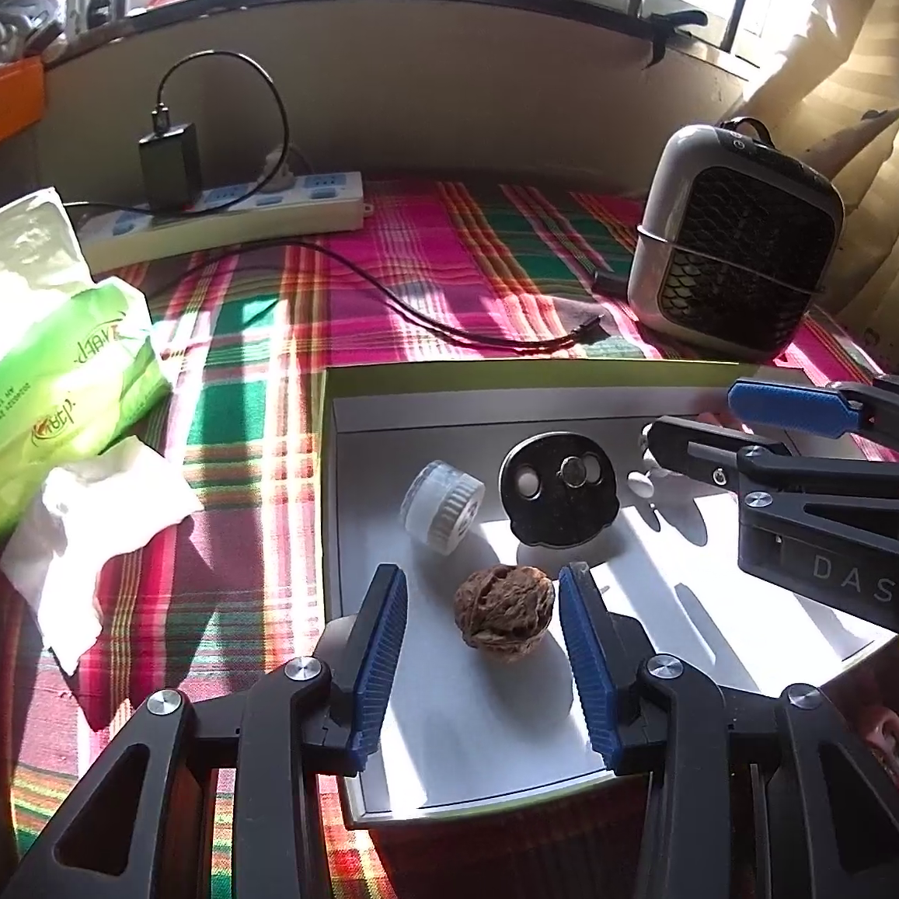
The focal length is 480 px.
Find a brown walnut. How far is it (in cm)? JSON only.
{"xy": [503, 615], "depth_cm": 12.5}
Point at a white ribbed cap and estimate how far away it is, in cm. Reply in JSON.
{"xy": [444, 505], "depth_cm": 14.6}
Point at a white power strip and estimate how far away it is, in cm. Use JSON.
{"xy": [225, 214], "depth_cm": 28.0}
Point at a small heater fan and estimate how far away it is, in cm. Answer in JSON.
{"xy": [734, 237], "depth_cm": 21.3}
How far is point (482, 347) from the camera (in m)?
0.241
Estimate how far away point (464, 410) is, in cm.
19.5
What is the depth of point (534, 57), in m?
0.370
